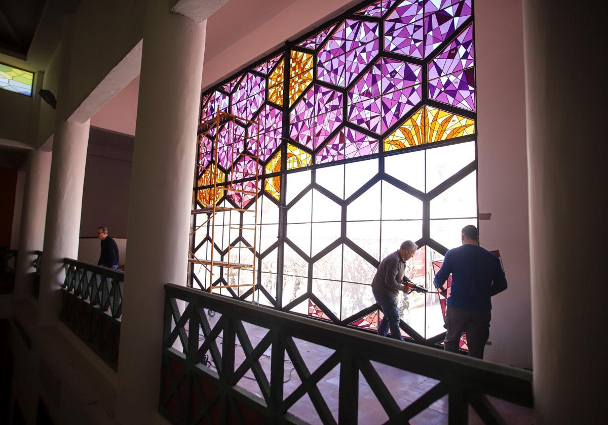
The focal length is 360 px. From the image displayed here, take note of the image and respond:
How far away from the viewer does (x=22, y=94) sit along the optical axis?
26.9 ft

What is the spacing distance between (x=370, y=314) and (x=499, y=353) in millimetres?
1890

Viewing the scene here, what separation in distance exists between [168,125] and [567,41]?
2497 mm

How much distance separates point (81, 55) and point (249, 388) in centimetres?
497

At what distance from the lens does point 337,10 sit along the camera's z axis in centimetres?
607

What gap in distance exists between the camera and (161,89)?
2727 mm

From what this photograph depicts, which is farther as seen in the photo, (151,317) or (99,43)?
(99,43)

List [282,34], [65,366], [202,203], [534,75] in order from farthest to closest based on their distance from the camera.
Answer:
[202,203] > [282,34] > [65,366] > [534,75]

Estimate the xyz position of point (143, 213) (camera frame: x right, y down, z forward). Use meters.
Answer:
(-1.19, 0.01, 2.67)

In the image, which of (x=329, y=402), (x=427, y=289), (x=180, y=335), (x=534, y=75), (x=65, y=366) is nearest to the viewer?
(x=534, y=75)

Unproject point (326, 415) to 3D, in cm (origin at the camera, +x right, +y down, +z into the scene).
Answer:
(9, 86, 152)

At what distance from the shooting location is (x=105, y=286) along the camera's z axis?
13.1 feet

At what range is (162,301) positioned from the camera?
265cm

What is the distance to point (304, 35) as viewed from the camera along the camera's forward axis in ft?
22.5

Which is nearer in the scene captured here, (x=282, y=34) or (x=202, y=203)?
(x=282, y=34)

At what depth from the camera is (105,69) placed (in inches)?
160

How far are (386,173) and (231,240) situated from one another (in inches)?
167

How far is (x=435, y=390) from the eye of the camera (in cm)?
120

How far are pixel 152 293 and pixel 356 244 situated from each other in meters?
3.60

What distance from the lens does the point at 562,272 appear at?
87cm

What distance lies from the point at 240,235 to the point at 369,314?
3684 mm

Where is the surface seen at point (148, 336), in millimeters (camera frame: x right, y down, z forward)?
(-1132, 906, 2617)

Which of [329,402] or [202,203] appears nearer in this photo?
[329,402]
